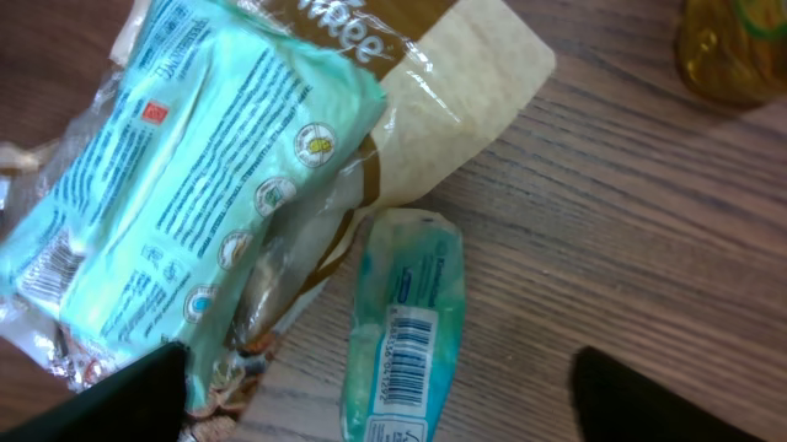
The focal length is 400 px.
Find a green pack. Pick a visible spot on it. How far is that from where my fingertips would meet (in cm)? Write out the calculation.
Where the fingertips would meet: at (389, 365), depth: about 9.5 cm
Green pack: at (247, 112), depth: about 11.4 cm
Ahead = object depth - fingertip depth = 11.4 - 9.5 = 1.9 cm
Right of the fingertips: about -4.1 cm
Down from the fingertips: about -6.6 cm
Straight-line distance = sqrt(ahead^2 + right^2 + down^2) = sqrt(1.9^2 + (-4.1)^2 + (-6.6)^2) = 8.0 cm
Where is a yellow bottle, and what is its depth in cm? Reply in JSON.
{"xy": [733, 30], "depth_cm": 12.4}
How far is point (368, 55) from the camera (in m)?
0.138
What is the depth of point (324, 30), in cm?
13.5
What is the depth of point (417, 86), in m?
0.140
